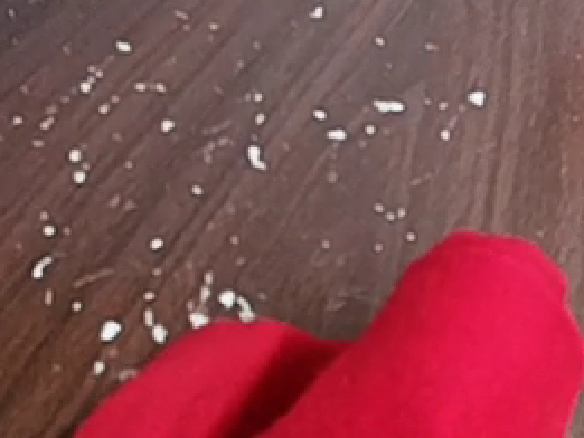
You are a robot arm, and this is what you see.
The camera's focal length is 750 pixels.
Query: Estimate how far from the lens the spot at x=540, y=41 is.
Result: 252 millimeters
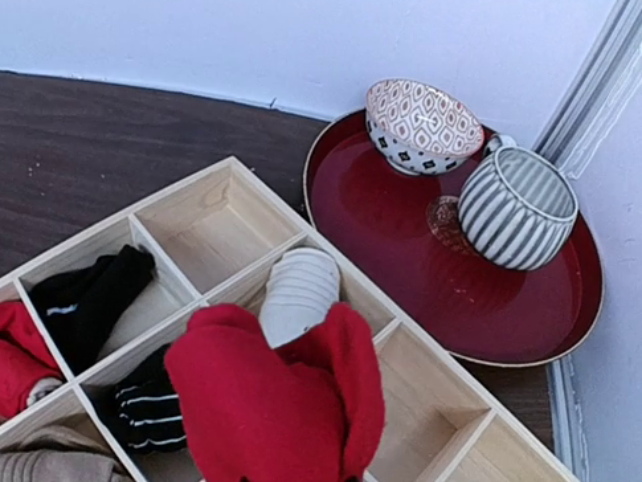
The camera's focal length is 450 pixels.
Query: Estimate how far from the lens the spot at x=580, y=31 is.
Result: 376 millimeters
